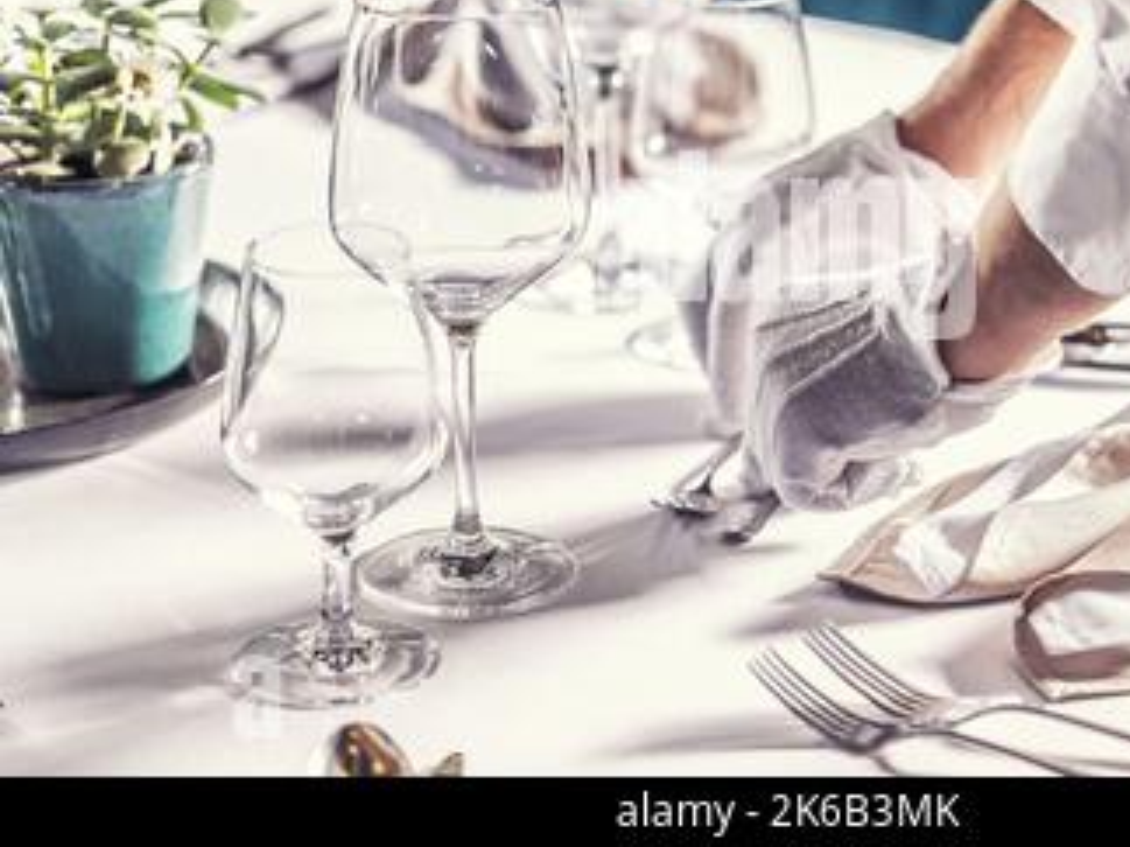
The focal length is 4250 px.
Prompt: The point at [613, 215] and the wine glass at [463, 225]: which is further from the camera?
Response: The point at [613, 215].

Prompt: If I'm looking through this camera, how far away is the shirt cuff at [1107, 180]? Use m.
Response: 1.5 m.

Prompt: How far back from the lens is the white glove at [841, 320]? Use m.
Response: 1.5 m.

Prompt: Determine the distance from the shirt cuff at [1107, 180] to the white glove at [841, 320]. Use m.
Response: 0.1 m.

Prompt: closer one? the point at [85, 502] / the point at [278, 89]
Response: The point at [85, 502].

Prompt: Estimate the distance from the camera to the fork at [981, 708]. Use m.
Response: 1.4 m.

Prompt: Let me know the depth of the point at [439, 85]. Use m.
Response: 1.5 m.

